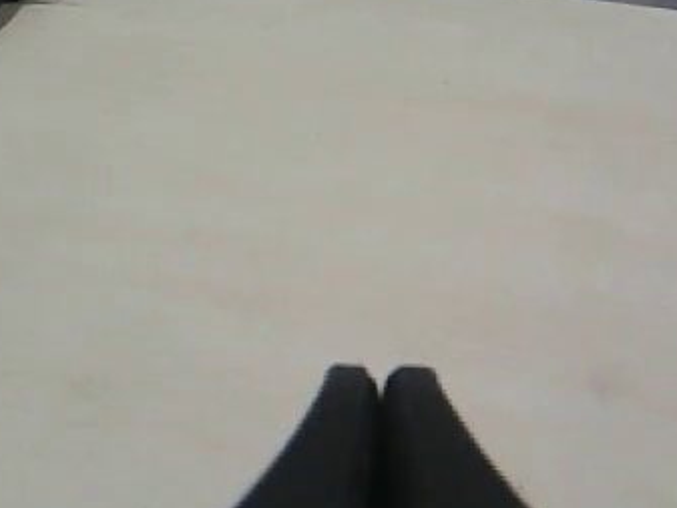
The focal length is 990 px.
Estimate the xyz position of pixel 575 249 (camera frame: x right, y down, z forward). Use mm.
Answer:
(105, -2, 436)

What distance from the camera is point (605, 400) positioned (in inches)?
14.50

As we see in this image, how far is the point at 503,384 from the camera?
0.37m

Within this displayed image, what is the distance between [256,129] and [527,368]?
0.647 ft

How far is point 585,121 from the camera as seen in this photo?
52.6 centimetres

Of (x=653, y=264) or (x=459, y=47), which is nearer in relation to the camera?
(x=653, y=264)

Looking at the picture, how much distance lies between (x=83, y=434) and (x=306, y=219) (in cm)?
14.6

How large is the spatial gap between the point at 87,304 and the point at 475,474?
321 mm

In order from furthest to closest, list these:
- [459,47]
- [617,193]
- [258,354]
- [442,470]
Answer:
[459,47] > [617,193] > [258,354] > [442,470]

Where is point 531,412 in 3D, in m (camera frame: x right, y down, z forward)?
(0.070, 0.057, 0.361)

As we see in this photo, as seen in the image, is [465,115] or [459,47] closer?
[465,115]

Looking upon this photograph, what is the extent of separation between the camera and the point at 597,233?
0.45 metres

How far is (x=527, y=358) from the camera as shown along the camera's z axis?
1.255 feet

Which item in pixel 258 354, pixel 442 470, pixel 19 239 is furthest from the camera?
pixel 19 239

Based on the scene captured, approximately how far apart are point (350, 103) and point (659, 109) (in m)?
0.17

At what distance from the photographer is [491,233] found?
1.449 feet

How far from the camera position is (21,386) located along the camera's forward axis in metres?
0.36

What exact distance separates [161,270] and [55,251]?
46mm

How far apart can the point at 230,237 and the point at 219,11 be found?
226 mm

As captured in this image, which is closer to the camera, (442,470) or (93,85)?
(442,470)

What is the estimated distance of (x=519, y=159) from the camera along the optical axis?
492 mm

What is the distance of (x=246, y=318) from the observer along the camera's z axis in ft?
1.28

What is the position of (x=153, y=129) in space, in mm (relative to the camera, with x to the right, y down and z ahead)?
(-92, -62, 493)
